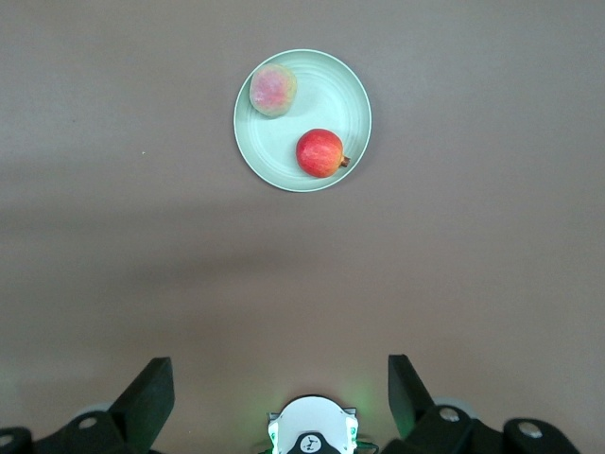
Query: Where does the fruit at (319, 156) sit, left or right, with respect to the gripper?
Result: right
Query: Which way in the onboard image, up or down, gets the tool pointing at the fruit at (319, 156)?
Result: up
Query: By how much should the gripper move forward to bring its tips level with the fruit at (319, 156)? Answer in millimetres.
Result: 412 mm
